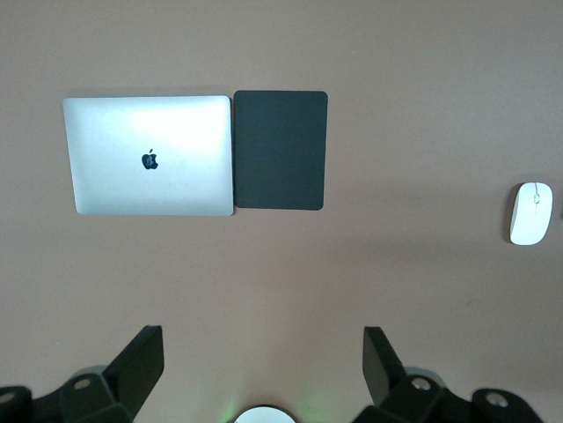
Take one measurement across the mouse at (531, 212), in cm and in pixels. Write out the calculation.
True span ≈ 11.1 cm
Opposite edges: (527, 244), (536, 182)
Span in the image = sqrt((536 - 527)^2 + (244 - 182)^2) = 63 px
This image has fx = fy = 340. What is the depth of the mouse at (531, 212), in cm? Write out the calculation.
Distance = focal length * true span / span in the image = 340 * 11.1 / 63 = 59.9 cm
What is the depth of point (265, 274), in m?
0.658
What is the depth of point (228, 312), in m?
0.678
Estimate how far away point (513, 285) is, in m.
0.640
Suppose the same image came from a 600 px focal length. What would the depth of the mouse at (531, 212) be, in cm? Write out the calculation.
Distance = focal length * true span / span in the image = 600 * 11.1 / 63 = 105.7 cm
